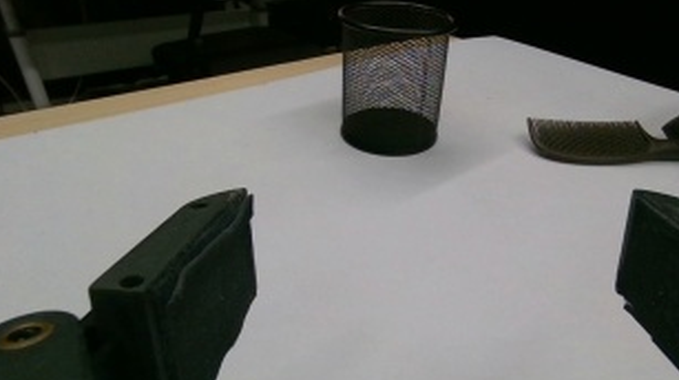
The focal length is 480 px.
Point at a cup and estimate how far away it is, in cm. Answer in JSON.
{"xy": [394, 32], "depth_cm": 32.6}
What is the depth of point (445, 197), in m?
0.34
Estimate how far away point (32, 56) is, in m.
1.34
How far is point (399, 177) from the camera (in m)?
0.36
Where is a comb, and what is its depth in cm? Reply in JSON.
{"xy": [573, 142], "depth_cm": 41.2}
